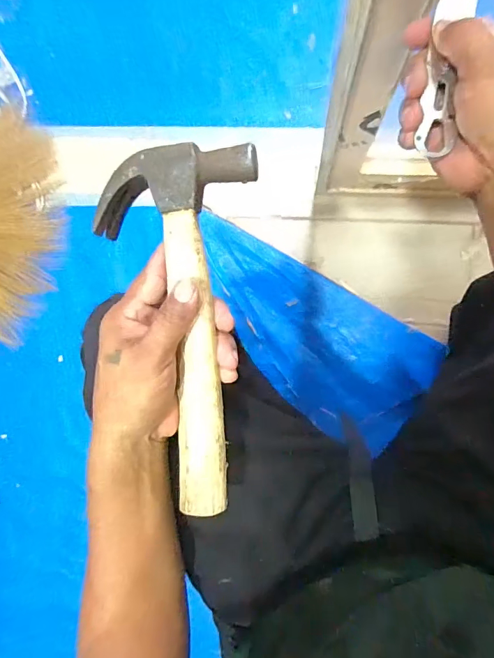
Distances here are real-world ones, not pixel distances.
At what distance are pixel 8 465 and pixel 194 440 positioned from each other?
0.842 m

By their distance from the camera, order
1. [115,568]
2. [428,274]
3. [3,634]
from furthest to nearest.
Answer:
[3,634]
[428,274]
[115,568]

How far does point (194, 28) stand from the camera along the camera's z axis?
829 millimetres

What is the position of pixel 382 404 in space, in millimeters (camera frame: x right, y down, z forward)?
(264, 148, 768)

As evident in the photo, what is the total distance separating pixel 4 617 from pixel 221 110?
1.315 meters

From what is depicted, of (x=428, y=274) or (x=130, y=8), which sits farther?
(x=130, y=8)

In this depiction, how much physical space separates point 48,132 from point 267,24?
0.515m

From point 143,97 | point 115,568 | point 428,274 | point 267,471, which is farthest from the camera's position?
point 143,97

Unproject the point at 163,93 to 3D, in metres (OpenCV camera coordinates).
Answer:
(-0.179, -0.505, 0.841)

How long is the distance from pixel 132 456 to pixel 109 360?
2.90 inches

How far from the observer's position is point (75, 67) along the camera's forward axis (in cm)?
85.7

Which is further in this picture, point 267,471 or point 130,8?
point 130,8

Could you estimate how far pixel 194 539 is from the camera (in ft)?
1.204

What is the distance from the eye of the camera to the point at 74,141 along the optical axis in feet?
2.765

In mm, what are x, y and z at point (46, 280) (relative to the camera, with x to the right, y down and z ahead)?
(-444, -107, 868)

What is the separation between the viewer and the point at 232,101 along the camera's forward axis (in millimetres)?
817

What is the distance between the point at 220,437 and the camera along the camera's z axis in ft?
0.987

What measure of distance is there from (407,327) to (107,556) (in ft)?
2.153

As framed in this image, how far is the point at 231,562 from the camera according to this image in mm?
353

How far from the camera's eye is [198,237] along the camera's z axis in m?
0.292

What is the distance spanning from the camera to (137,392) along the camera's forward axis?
259mm

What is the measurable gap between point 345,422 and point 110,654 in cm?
57.0

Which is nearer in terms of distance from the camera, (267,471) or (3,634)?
(267,471)
